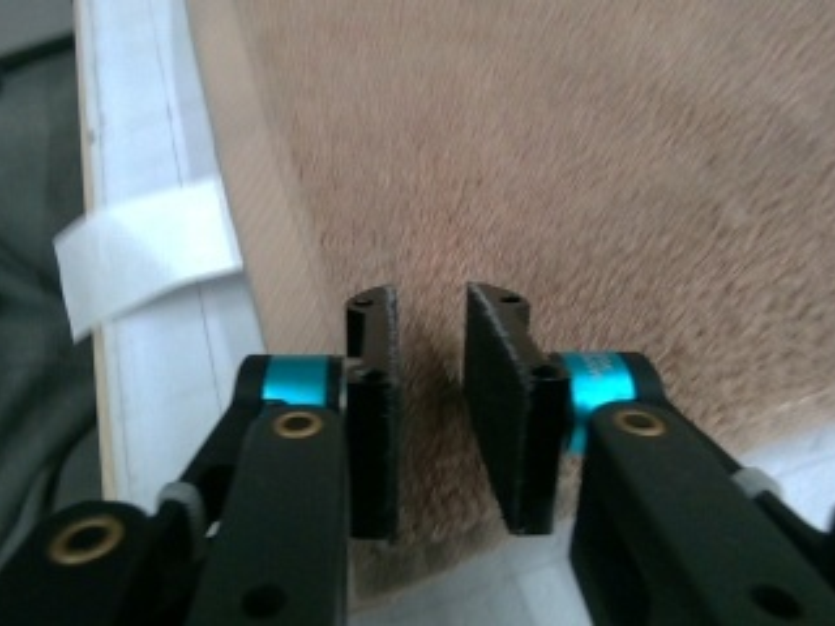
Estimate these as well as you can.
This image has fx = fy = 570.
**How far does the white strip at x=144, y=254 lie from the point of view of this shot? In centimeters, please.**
Close to 15.1 centimeters.

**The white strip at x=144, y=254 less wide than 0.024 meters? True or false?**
false

